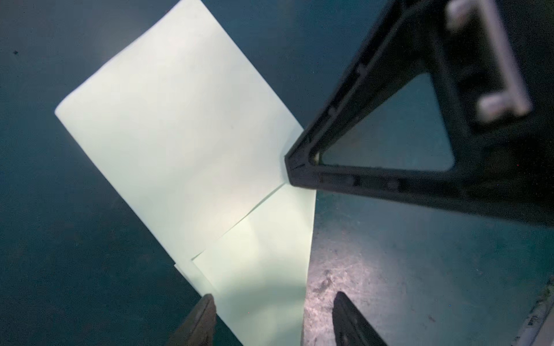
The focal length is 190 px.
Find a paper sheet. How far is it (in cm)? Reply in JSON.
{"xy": [179, 134], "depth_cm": 12.9}
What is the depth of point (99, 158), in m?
0.13
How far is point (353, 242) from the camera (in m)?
0.14
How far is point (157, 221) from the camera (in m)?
0.12
